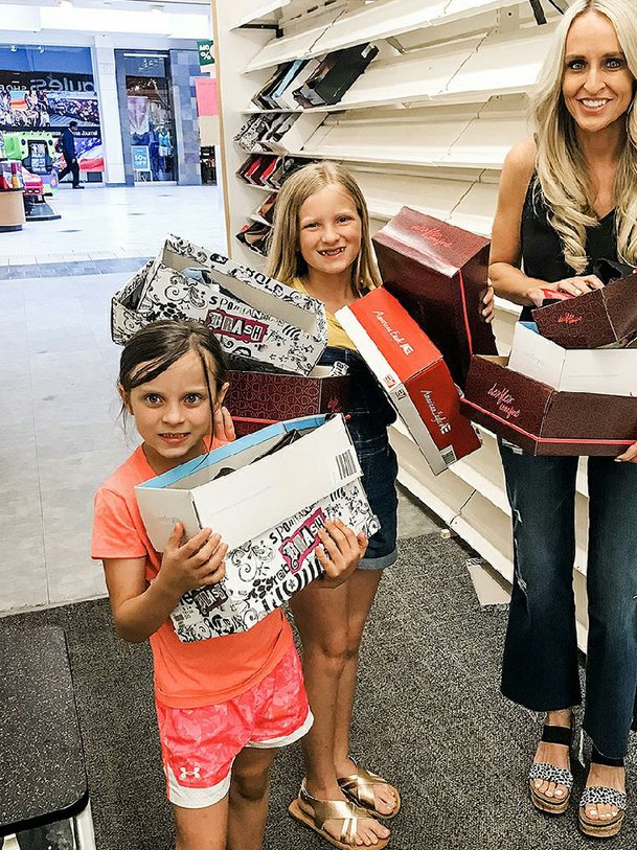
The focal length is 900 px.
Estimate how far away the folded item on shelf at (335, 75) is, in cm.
405.5
